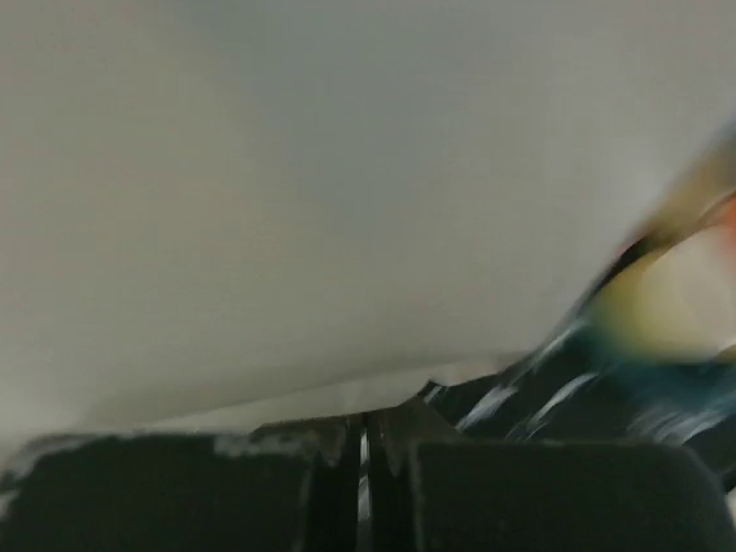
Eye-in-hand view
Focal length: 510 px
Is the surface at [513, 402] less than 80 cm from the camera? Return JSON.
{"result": true}

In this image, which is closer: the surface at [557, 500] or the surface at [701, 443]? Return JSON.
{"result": "surface at [557, 500]"}

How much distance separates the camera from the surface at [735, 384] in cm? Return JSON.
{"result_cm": 39.9}

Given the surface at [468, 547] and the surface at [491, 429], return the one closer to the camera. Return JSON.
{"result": "surface at [468, 547]"}

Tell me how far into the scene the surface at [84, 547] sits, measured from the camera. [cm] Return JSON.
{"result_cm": 3.0}

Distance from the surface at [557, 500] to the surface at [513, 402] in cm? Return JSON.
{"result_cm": 45.3}

